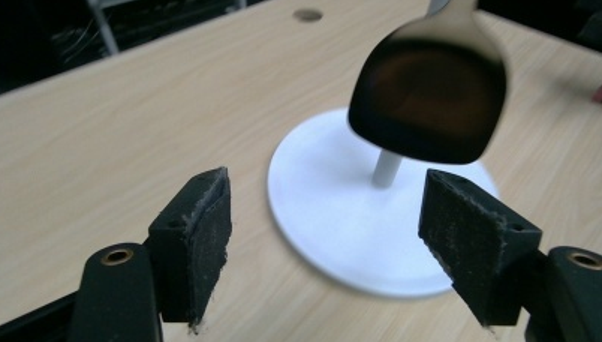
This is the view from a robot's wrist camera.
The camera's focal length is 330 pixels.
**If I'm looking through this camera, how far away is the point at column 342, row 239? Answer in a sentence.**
The point at column 342, row 239 sits 25.7 centimetres from the camera.

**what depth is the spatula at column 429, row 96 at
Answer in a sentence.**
By my estimate, the spatula at column 429, row 96 is 19.1 centimetres from the camera.

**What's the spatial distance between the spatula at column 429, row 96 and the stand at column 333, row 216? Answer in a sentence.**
A straight line from the spatula at column 429, row 96 to the stand at column 333, row 216 would be 12.4 centimetres long.

